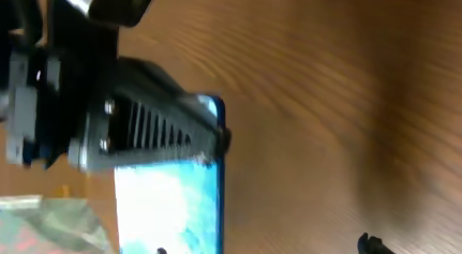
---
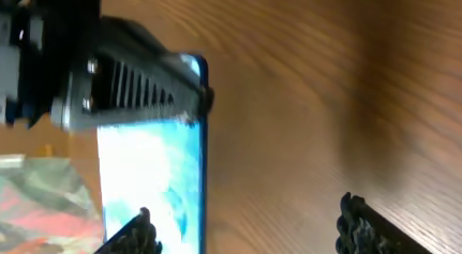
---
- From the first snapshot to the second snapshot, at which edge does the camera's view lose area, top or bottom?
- top
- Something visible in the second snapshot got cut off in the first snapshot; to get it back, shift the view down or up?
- down
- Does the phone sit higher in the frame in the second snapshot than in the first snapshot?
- yes
